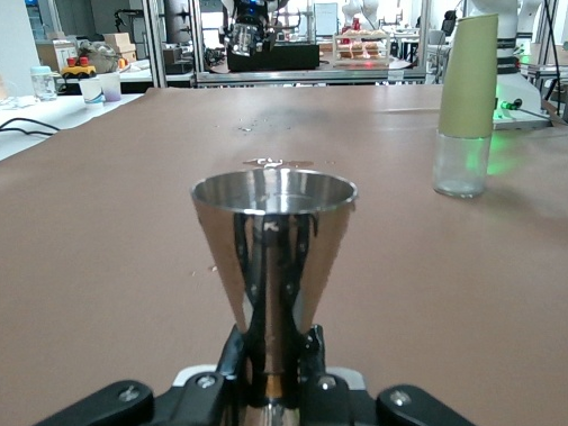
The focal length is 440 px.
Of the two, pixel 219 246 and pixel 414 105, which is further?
pixel 414 105

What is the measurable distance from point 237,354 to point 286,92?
4.808 feet

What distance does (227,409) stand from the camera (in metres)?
0.12

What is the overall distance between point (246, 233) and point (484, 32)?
53.8 centimetres

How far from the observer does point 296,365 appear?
127 mm

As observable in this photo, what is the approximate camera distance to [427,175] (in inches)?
26.79

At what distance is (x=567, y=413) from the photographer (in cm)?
26.6

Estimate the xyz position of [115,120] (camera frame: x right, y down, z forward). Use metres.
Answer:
(-0.450, -0.247, 1.174)

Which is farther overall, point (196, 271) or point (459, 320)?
point (196, 271)

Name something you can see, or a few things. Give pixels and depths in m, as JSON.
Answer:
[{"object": "silvery hourglass measure", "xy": [273, 262], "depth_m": 0.102}]

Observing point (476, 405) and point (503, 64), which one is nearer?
point (476, 405)

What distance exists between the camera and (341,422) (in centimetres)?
9.8

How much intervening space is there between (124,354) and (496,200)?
49.0 centimetres

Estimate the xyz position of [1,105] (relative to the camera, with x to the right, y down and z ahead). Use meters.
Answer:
(-0.968, -0.371, 1.518)

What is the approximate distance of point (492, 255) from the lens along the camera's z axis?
446 mm

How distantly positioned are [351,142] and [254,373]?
2.609ft

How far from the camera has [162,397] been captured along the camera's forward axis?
125 millimetres

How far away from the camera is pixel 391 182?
0.66 meters
